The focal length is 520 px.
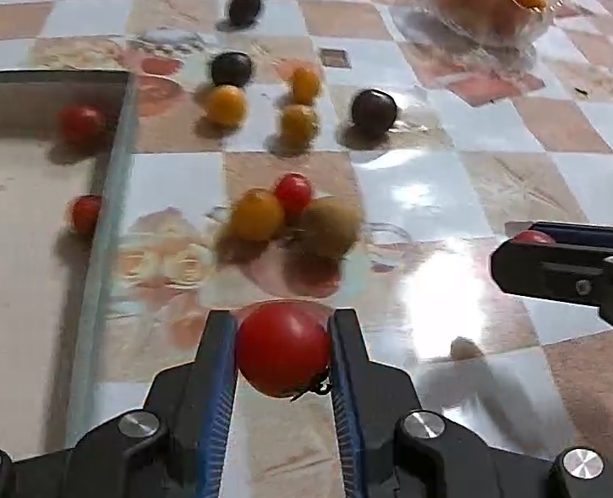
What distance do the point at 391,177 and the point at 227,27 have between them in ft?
0.573

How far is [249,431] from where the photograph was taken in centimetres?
17.5

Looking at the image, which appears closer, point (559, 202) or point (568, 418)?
point (568, 418)

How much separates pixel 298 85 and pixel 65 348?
19.0cm

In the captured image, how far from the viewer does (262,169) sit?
25.6cm

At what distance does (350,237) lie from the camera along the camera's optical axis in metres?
0.216

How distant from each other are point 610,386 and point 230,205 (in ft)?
0.642

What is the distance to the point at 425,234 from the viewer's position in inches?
9.61

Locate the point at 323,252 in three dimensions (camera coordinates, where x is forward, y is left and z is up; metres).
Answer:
(0.218, -0.007, -0.001)

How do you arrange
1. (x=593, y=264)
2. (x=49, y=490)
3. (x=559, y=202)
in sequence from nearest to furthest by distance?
(x=49, y=490) < (x=593, y=264) < (x=559, y=202)

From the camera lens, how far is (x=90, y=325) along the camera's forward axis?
0.153 meters

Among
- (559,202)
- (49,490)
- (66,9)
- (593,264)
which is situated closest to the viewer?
(49,490)

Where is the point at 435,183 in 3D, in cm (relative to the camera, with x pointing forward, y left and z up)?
(26.8, -6.8, 3.4)

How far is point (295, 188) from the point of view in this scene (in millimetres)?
227

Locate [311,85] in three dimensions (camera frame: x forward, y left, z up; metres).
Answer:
(0.287, -0.003, 0.093)

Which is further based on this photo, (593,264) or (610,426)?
(610,426)

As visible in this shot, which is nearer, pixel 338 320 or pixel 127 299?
pixel 338 320

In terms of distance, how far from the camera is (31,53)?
0.968 feet

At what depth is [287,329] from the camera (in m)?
0.113

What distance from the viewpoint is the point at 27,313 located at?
0.181m

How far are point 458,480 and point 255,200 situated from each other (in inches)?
6.37

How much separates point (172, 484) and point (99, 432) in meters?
0.015

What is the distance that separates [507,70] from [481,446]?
350 millimetres
